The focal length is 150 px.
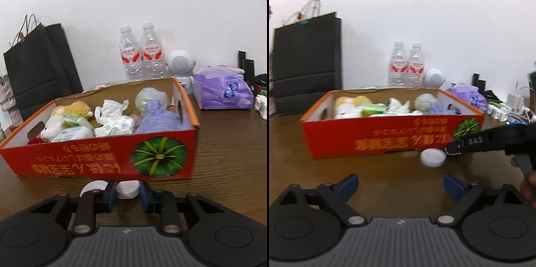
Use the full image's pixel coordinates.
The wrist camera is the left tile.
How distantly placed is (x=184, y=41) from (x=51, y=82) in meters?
0.431

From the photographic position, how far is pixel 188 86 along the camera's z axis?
42.0 centimetres

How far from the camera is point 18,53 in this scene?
363 mm

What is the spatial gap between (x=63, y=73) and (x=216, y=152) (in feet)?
1.502

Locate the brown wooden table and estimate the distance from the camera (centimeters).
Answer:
(240, 164), 16.7 centimeters

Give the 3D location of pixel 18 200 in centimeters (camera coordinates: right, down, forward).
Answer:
(-18.8, 10.4, 17.9)

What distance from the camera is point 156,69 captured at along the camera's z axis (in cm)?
41.0

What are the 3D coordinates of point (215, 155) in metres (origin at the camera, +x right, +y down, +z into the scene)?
(0.116, 0.029, 0.193)

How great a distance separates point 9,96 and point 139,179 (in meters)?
0.624

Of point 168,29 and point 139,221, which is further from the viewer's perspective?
point 168,29

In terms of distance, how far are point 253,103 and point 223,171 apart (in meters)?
0.263

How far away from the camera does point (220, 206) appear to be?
67mm

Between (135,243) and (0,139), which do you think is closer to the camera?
(135,243)

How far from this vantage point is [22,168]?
0.214 metres

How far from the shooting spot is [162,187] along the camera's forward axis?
0.167 m

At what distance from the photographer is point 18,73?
0.402 metres

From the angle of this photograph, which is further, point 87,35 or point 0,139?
point 0,139

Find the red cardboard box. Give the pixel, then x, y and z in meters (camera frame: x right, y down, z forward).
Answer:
[86, 160], at (-0.055, 0.031, 0.171)

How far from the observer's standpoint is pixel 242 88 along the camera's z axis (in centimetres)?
26.7
